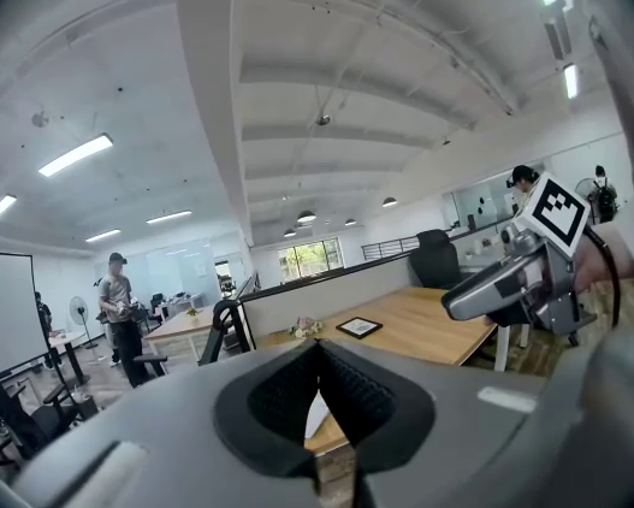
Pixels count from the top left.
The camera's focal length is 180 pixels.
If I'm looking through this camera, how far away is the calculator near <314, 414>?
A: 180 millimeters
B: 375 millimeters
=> B: 375 millimeters
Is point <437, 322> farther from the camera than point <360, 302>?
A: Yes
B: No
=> B: No
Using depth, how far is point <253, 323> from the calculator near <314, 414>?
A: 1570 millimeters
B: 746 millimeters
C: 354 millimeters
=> B: 746 millimeters
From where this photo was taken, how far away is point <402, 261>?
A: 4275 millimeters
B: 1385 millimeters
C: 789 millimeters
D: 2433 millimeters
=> B: 1385 millimeters
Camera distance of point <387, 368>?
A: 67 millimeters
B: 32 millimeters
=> A: 67 millimeters
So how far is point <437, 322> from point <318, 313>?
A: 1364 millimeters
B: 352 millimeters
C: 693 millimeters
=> C: 693 millimeters
